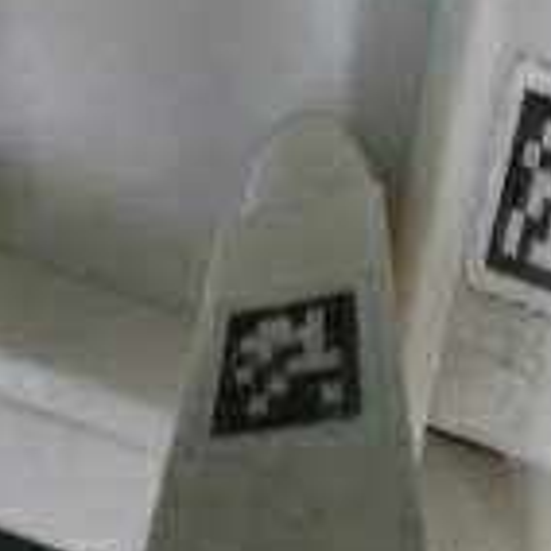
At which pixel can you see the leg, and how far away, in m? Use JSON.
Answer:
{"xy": [289, 432], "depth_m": 0.077}

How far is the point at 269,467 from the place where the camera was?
74 mm

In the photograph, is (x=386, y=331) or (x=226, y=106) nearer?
(x=386, y=331)

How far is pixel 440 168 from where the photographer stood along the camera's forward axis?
0.379ft

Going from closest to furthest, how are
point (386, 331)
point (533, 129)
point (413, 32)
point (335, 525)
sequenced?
point (335, 525) → point (386, 331) → point (533, 129) → point (413, 32)

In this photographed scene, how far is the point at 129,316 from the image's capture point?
0.150m

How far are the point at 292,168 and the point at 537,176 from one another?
1.80 inches

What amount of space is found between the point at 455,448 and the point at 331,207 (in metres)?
0.069

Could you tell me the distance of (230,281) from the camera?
0.340 feet

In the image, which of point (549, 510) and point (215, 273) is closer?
point (215, 273)

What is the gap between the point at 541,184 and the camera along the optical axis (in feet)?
0.379

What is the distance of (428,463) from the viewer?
0.510ft

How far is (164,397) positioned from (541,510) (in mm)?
86

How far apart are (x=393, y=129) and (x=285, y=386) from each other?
68mm

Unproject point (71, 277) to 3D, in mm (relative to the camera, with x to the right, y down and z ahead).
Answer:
(-52, 0, 153)

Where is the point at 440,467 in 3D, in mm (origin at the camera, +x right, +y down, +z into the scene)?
(41, 27, 156)

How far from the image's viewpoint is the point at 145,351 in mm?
145

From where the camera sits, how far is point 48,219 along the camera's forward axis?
0.495 ft
